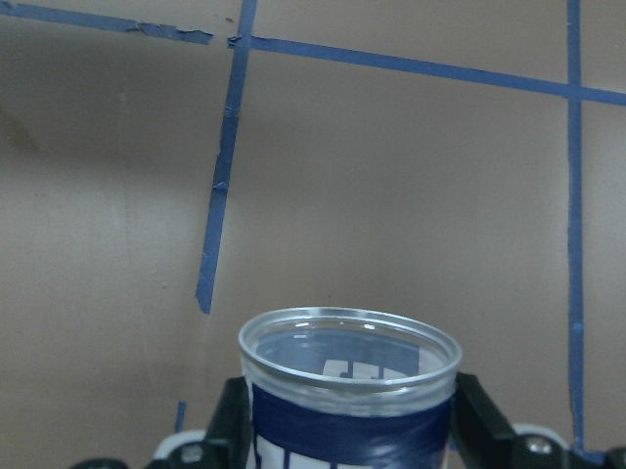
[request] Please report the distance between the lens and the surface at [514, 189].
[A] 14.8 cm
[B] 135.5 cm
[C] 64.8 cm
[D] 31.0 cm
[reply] [D] 31.0 cm
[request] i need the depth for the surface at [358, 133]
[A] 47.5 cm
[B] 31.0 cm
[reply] [B] 31.0 cm
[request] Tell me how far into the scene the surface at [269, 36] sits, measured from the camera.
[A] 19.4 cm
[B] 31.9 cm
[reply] [B] 31.9 cm
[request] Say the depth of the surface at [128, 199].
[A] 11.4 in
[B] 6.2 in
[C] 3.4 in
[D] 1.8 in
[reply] [A] 11.4 in
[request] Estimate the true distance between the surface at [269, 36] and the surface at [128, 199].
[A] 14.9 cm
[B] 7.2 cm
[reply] [A] 14.9 cm
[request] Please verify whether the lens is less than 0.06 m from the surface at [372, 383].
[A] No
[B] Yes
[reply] [A] No
